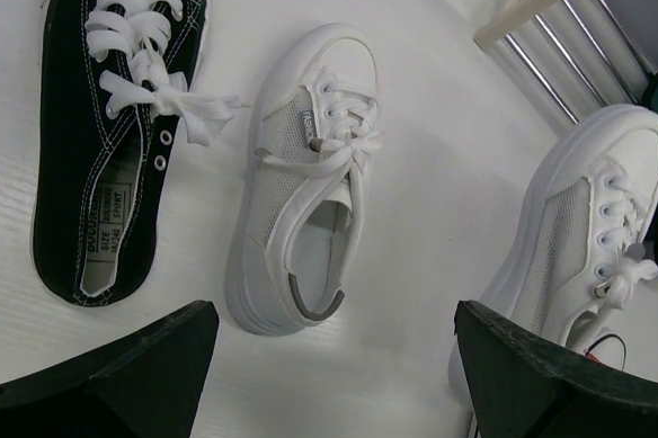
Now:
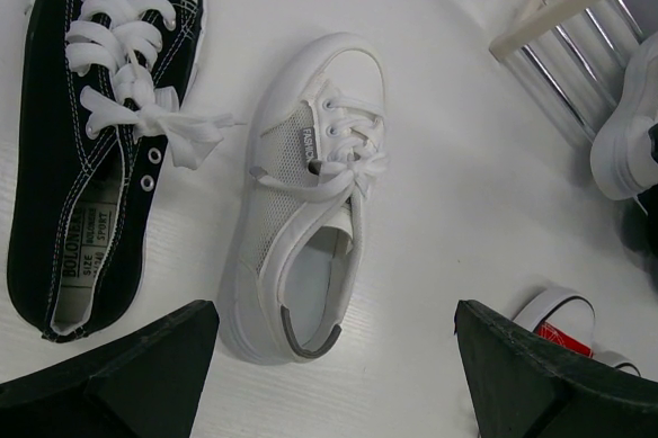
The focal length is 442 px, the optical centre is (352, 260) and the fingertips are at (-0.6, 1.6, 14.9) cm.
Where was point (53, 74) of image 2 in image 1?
[71, 62]
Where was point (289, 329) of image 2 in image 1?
[297, 294]
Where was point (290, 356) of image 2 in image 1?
[298, 320]
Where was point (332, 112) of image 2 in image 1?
[330, 95]
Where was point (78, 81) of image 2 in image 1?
[96, 67]
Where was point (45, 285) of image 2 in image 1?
[72, 254]
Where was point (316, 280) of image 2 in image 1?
[318, 253]
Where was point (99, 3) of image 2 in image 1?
out of view
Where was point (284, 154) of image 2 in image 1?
[286, 136]
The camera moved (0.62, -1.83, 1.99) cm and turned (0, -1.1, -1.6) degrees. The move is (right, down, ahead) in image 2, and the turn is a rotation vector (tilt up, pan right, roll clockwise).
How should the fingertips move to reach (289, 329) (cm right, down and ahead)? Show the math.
Same point in image 1: (297, 294)
Lens distortion: small
Corrected for the turn = (297, 294) rotated by (0, 1.1, 1.6) degrees = (305, 292)
Parallax in y = 292 − 329 = -37 px
Pixels from centre = 292 − 260 = 32 px
Depth = (focal length × move down − pixels from centre × move ahead) ÷ parallax = (442 × (-1.83) − 32 × 1.99) ÷ (-37) = (-808.86 − 63.68) ÷ (-37) = -872.54 ÷ (-37) = 23.6 cm
Right of the camera = (x − centre x) × depth ÷ focal length = (289 − 352) × 23.6 ÷ 442 = -3.4 cm
Down from the camera = (y − centre y) × depth ÷ focal length = (329 − 260) × 23.6 ÷ 442 = 3.7 cm
From the fingertips = (right, down, depth) − fingertips = (-3.4, 3.7, 23.6) − (-0.6, 1.6, 14.9) = (-2.8, 2.1, 8.7) cm
If I closed now, would that point be between the fingertips? no
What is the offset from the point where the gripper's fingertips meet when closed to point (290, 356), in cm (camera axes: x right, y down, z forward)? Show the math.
Same point in image 1: (298, 320)
Lens distortion: small
Corrected for the turn = (298, 320) rotated by (0, 1.1, 1.6) degrees = (305, 318)
Parallax in y = 318 − 356 = -38 px
Pixels from centre = 318 − 260 = 58 px
Depth = (focal length × move down − pixels from centre × move ahead) ÷ parallax = (442 × (-1.83) − 58 × 1.99) ÷ (-38) = (-808.86 − 115.42) ÷ (-38) = -924.28 ÷ (-38) = 24.3 cm
Right of the camera = (x − centre x) × depth ÷ focal length = (290 − 352) × 24.3 ÷ 442 = -3.4 cm
Down from the camera = (y − centre y) × depth ÷ focal length = (356 − 260) × 24.3 ÷ 442 = 5.3 cm
From the fingertips = (right, down, depth) − fingertips = (-3.4, 5.3, 24.3) − (-0.6, 1.6, 14.9) = (-2.8, 3.7, 9.4) cm
If I closed now, would that point be between the fingertips? no
